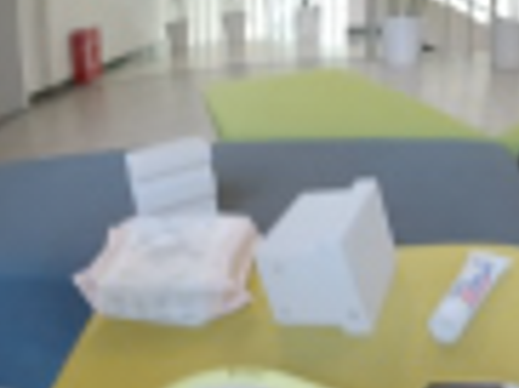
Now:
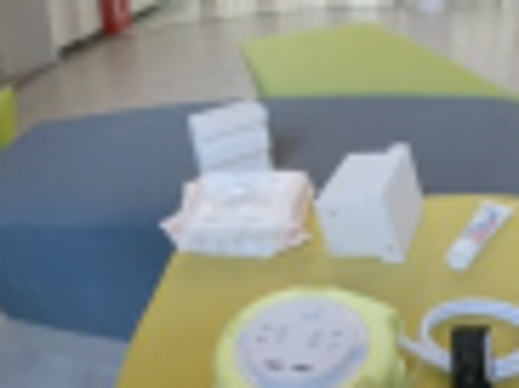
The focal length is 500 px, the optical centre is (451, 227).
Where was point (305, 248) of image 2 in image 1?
[244, 313]
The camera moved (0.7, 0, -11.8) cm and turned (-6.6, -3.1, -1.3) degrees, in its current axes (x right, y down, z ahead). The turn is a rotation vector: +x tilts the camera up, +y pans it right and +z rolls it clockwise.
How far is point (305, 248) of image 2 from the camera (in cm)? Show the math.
Same point in image 1: (244, 313)
Lens distortion: too large to triangulate
Estimated depth ≈ 49.6 cm
